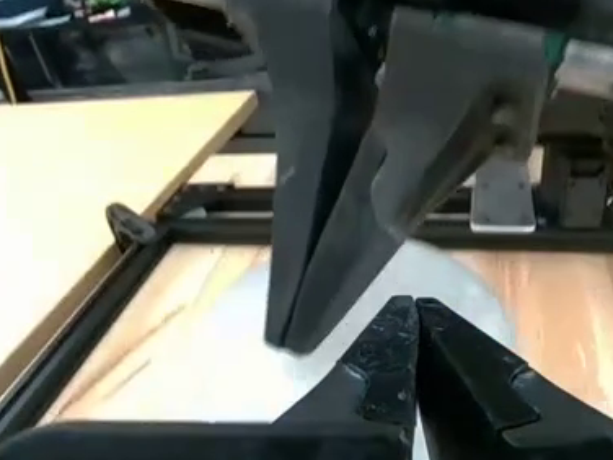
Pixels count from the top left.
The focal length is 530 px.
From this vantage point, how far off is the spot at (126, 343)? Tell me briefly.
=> Looks like 41 cm.
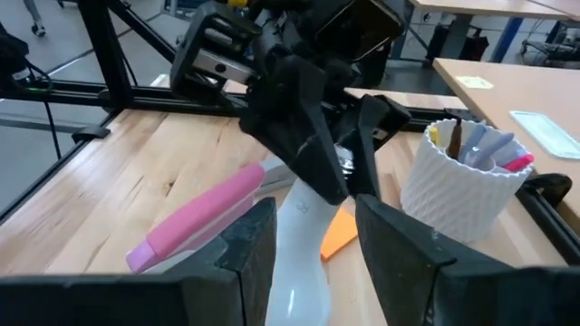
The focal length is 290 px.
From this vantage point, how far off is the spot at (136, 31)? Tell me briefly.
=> Looks like 53 cm.
